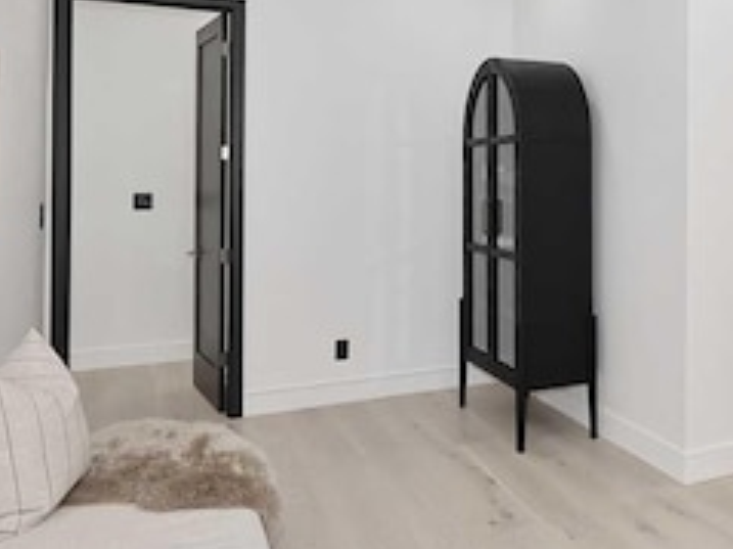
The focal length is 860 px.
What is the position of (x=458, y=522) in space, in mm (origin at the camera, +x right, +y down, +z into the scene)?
(356, 880, 3249)

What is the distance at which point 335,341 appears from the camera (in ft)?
16.1

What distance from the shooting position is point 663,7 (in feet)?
10.8

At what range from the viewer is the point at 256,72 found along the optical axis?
4.66m

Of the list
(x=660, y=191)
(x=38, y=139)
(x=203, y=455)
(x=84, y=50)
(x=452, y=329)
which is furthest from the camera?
(x=84, y=50)

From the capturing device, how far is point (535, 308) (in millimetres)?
3874

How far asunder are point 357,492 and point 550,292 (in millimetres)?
1146

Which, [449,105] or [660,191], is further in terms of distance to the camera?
[449,105]

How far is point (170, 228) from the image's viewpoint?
629 cm

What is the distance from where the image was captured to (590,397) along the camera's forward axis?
13.2ft

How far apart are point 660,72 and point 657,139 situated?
29 centimetres

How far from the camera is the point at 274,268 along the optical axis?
189 inches

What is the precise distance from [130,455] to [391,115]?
101 inches

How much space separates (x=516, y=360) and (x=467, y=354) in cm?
60

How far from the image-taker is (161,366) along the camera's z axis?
6.23m

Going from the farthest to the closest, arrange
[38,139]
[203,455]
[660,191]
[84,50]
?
[84,50]
[38,139]
[660,191]
[203,455]

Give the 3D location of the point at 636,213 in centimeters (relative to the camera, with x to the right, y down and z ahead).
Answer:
(117, -26, 362)

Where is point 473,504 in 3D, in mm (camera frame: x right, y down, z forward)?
(430, 859, 3397)

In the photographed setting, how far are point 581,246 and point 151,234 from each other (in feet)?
10.8

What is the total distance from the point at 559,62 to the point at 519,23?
710mm

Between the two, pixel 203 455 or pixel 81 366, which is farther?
pixel 81 366

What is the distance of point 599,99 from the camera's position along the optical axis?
12.8 ft
